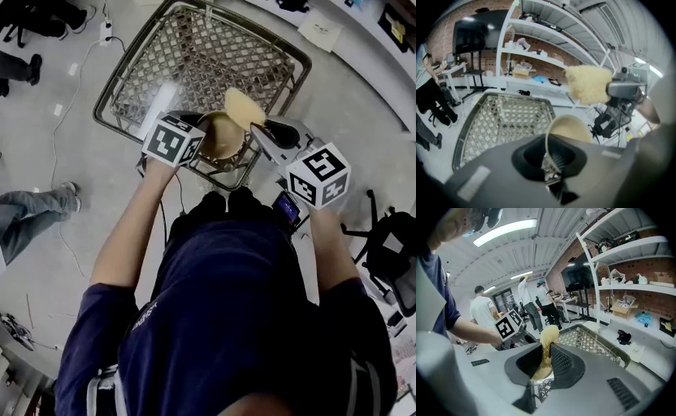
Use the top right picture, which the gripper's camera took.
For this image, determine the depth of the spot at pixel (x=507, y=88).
~1.255m.

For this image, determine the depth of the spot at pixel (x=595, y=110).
~1.745m.

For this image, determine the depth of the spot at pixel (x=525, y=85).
~1.484m.

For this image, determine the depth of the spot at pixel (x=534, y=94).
~1.371m.

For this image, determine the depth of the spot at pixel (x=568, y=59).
~1.310m.

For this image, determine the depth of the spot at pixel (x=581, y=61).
~1.363m.

